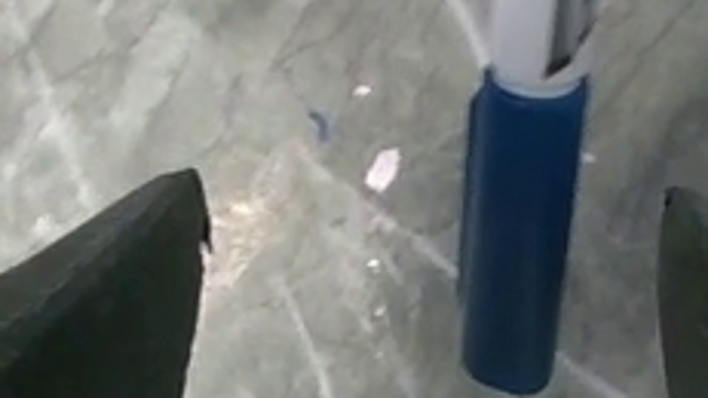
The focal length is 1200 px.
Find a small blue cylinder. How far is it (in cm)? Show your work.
Pixel: (522, 163)
Opposite edges: (465, 229), (569, 239)
Size in the image = √((569 − 465)² + (239 − 229)²) = 104 px
Physical size ≈ 1.1 cm
Depth = focal length × physical size ÷ size in the image = 1200 × 1.1 ÷ 104 = 12.7 cm
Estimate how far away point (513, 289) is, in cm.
12.7
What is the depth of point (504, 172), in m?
0.120
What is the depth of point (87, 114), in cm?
22.8
